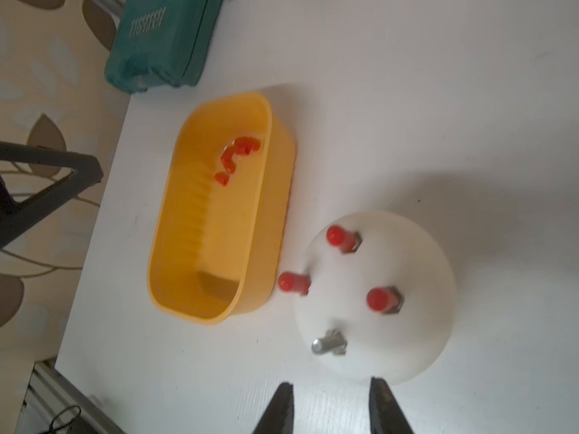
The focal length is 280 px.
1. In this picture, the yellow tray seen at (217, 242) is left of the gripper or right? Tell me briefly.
My answer: left.
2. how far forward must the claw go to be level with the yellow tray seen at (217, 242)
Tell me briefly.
The yellow tray seen at (217, 242): 0.284 m.
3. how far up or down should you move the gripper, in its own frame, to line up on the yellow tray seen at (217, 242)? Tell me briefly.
It's 0.087 m down.
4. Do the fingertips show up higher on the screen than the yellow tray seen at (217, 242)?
No.
